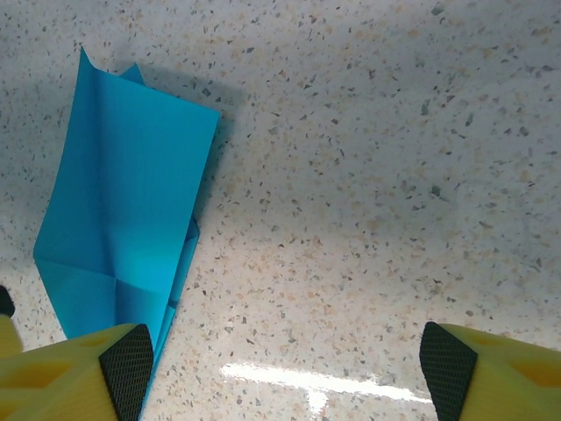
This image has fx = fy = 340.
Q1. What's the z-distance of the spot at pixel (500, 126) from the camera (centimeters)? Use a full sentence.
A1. Measured from the camera, the spot at pixel (500, 126) is 12.2 cm away.

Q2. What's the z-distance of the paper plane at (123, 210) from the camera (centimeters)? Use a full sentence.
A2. Measured from the camera, the paper plane at (123, 210) is 17.2 cm away.

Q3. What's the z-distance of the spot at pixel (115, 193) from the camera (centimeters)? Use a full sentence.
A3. Measured from the camera, the spot at pixel (115, 193) is 17.2 cm away.

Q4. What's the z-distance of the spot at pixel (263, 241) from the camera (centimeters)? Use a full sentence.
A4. Measured from the camera, the spot at pixel (263, 241) is 15.6 cm away.

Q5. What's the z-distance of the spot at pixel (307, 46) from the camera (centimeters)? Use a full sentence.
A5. Measured from the camera, the spot at pixel (307, 46) is 14.6 cm away.

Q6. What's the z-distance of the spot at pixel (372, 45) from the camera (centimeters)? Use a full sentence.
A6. Measured from the camera, the spot at pixel (372, 45) is 13.7 cm away.

